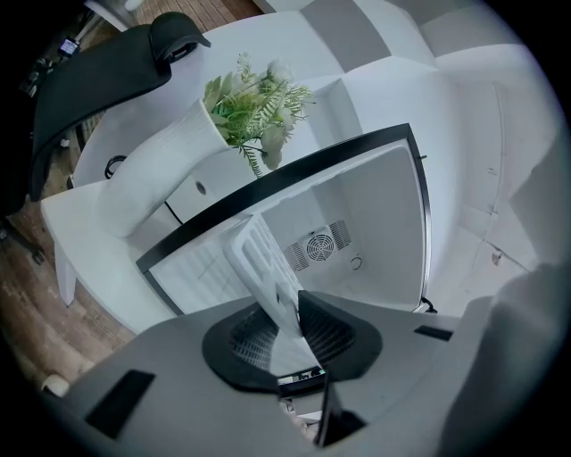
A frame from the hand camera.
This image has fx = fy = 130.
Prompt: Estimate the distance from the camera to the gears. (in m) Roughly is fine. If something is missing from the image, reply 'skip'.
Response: skip

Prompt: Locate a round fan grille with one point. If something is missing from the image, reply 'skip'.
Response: column 319, row 243

